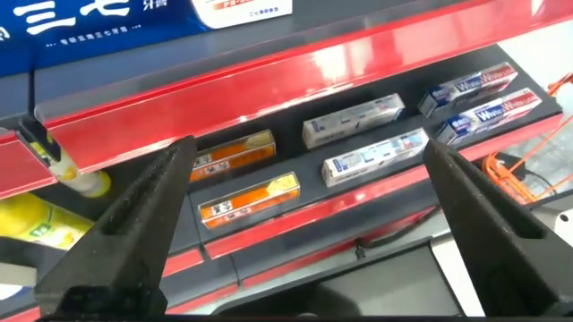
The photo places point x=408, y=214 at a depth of 96 cm.
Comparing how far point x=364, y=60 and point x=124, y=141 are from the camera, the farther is point x=364, y=60.
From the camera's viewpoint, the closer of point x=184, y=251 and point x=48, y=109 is point x=48, y=109.
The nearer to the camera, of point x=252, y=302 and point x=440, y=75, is point x=252, y=302.
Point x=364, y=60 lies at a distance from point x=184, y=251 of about 47 cm.
